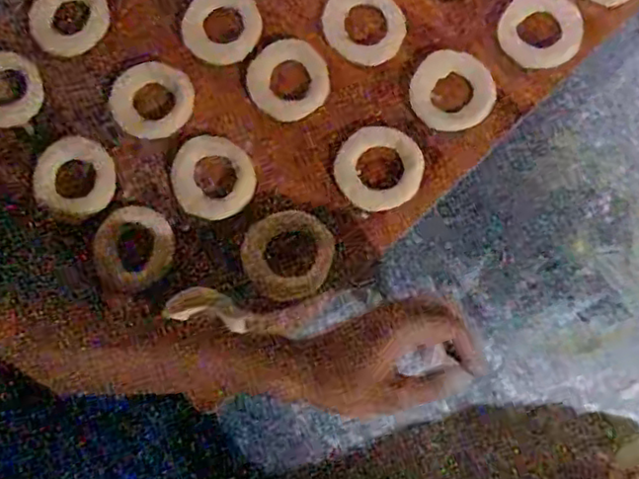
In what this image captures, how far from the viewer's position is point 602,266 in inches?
21.59

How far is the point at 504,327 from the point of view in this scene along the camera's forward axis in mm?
542

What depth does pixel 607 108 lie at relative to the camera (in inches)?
22.44

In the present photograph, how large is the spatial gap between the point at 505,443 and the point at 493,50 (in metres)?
0.347

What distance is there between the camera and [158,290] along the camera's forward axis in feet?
1.862

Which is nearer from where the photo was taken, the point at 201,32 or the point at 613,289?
the point at 613,289

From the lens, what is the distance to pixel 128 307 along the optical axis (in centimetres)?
56.1

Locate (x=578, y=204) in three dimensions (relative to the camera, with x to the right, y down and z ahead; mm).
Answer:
(224, -30, 557)

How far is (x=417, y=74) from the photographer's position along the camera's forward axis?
58.2cm

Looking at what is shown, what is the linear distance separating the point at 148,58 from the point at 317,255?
25.0cm

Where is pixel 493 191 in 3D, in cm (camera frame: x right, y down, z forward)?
(15.2, -4.2, 56.4)

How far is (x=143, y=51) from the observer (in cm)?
62.0

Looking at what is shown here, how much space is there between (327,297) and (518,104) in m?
0.246

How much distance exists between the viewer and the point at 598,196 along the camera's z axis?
0.558 m

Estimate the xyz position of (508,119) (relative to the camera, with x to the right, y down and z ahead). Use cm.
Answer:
(17.0, -10.9, 57.9)

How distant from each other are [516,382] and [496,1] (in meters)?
0.343

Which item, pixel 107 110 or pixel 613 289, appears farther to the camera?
pixel 107 110

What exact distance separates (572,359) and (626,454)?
82 millimetres

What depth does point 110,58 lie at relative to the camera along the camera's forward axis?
0.628m

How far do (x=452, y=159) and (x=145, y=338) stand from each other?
0.310 metres
